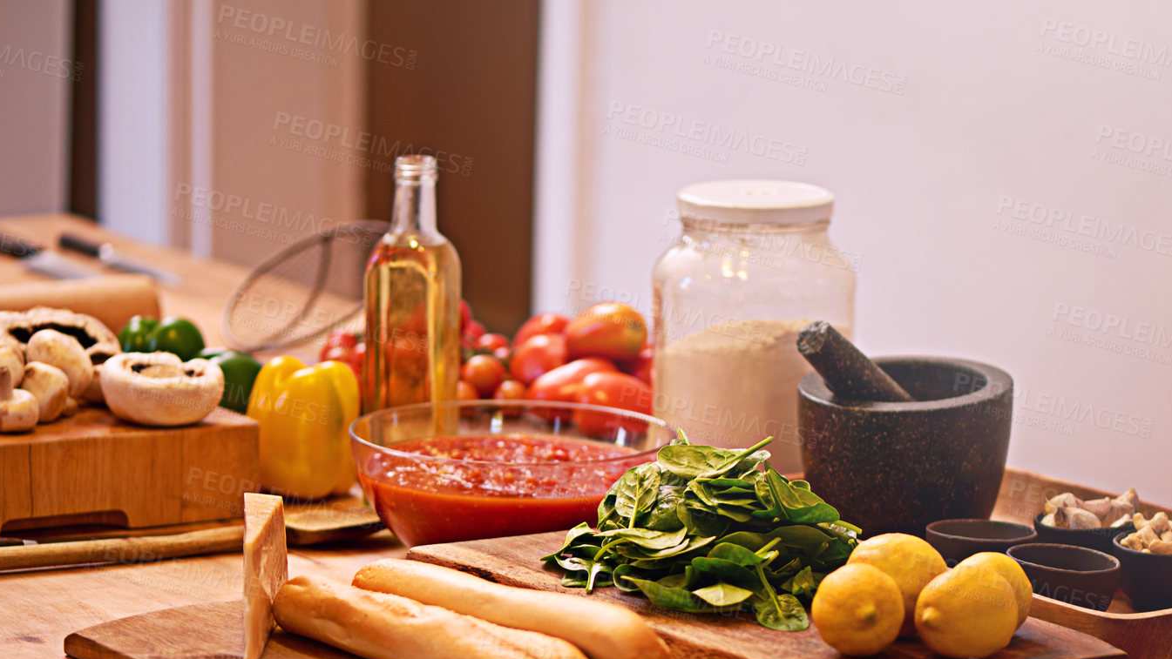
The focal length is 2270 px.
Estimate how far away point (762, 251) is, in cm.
177.4
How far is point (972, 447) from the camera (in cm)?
159.0
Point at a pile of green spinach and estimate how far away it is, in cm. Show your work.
Position in the image: (709, 537)
Endpoints: (571, 531), (854, 543)
Apparent size = √((854 - 571)² + (543 - 531)²) = 283 px
Real size ≈ 17.9 cm
Distance from the camera = focal length × real size / apparent size = 2270 × 17.9 / 283 = 143.6 cm
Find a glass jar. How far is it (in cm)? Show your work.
Position in the image: (746, 309)
Endpoints: (719, 445), (770, 183)
Apparent size = √((770 - 719)² + (445 - 183)²) = 267 px
Real size ≈ 20.9 cm
Distance from the camera = focal length × real size / apparent size = 2270 × 20.9 / 267 = 177.7 cm
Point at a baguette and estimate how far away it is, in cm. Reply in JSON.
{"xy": [444, 646], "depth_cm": 132.1}
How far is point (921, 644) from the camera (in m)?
1.368
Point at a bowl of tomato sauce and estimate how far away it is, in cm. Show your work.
Position in the image: (495, 465)
Endpoints: (360, 477), (670, 438)
Apparent size = √((670 - 360)² + (477 - 438)²) = 312 px
Real size ≈ 22.6 cm
Distance from the camera = focal length × real size / apparent size = 2270 × 22.6 / 312 = 164.4 cm
